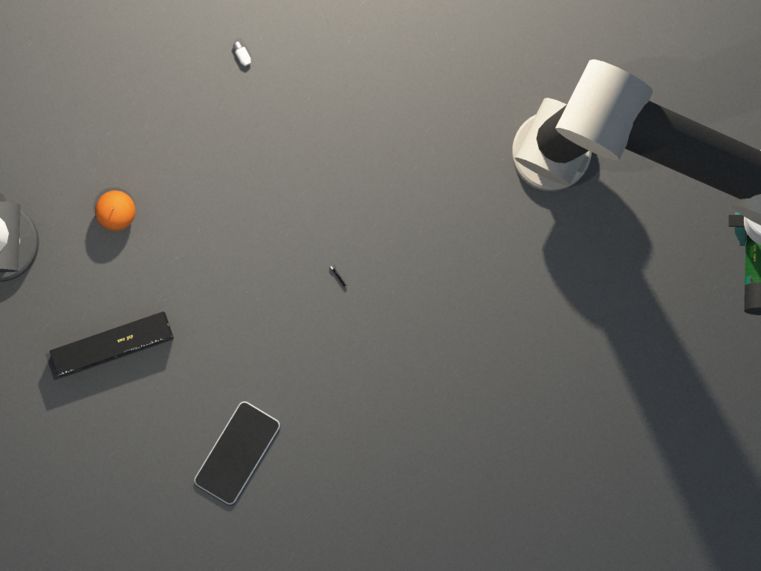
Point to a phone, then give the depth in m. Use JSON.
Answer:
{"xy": [237, 453], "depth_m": 3.930}

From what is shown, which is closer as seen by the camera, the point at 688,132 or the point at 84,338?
the point at 688,132

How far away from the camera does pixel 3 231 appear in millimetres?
3764

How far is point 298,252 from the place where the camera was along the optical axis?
155.92 inches

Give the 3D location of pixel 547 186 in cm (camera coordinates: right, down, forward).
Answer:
(27.6, -16.3, 393.3)

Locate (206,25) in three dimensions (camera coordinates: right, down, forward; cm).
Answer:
(-29.0, -43.5, 398.5)

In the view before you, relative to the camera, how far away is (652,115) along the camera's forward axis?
3337 millimetres

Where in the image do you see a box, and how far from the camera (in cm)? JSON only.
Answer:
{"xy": [111, 343], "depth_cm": 391.0}

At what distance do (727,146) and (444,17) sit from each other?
2.492 ft

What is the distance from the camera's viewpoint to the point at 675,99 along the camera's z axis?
397.7cm

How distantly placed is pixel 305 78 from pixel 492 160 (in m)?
0.340

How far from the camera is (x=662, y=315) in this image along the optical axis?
395.4cm

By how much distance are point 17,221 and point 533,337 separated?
2.849ft

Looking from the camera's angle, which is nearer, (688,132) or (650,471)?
(688,132)

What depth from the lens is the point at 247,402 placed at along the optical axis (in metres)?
3.937

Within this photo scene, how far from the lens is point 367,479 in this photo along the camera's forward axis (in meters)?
3.936

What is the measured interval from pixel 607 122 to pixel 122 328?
1.004 m

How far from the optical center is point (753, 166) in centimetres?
339.2
